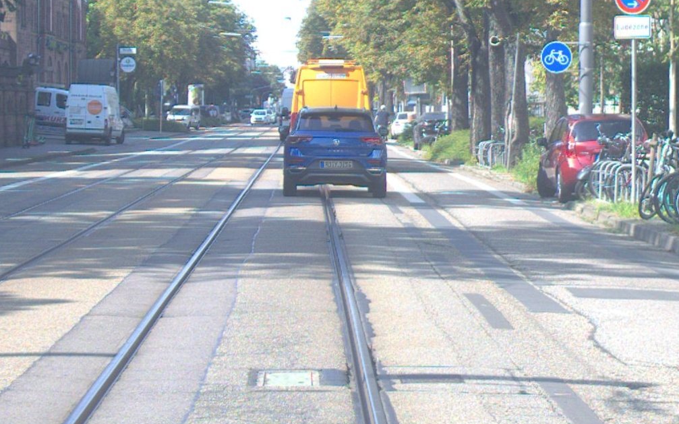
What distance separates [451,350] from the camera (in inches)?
590

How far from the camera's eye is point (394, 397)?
1272cm

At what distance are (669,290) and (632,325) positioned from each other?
3.89m

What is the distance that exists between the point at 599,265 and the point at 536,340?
8.20 meters

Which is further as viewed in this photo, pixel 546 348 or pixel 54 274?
pixel 54 274

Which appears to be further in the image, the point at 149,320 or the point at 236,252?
the point at 236,252

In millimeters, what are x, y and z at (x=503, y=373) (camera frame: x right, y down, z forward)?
(969, 947, 13705)

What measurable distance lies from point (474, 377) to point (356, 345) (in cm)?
186

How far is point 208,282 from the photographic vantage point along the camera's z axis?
67.1ft

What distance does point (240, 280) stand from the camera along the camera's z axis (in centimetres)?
2065

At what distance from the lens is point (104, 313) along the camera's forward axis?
17.2 metres

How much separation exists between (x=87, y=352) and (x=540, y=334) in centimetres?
345

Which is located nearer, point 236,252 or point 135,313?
point 135,313

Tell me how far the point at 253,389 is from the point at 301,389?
280mm

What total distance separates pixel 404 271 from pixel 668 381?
8427 millimetres

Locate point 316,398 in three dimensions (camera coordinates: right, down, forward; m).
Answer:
(-0.12, 0.99, 12.40)

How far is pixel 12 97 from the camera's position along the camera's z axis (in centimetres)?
7819

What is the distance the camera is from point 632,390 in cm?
1324

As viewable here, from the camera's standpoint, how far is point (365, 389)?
1276cm

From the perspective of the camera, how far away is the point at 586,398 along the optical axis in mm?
12717

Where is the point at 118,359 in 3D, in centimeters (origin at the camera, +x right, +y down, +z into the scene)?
(-136, 90, 1420)

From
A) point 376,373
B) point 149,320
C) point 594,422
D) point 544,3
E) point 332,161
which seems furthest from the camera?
point 544,3

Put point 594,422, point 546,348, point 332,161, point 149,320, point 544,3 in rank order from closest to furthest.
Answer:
1. point 594,422
2. point 546,348
3. point 149,320
4. point 332,161
5. point 544,3
